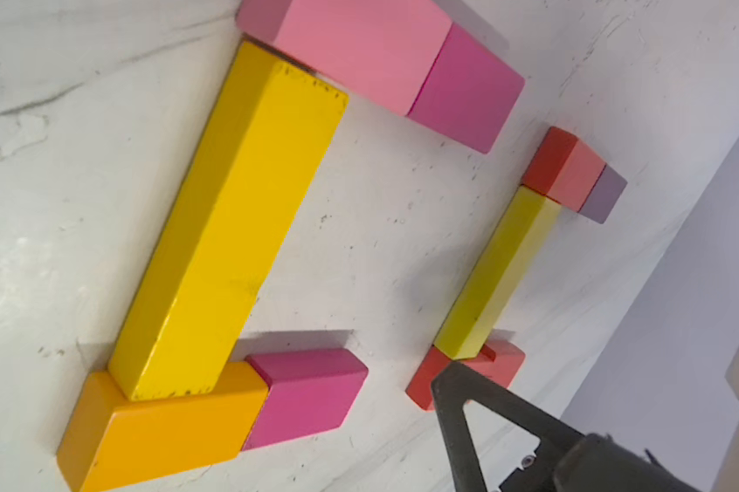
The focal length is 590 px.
<question>camera to the orange block at column 127, row 443 distance pls
Report lengths in cm.</question>
<answer>The camera is 15.9 cm from the orange block at column 127, row 443.</answer>
<question>I'm about to grab the long yellow block at column 279, row 112. How wide is it? Report lengths in cm.</question>
<answer>About 3.1 cm, judging by the image.</answer>
<question>What would the long yellow block at column 279, row 112 measure tip to tip? Report lengths in cm.</question>
<answer>9.0 cm.</answer>
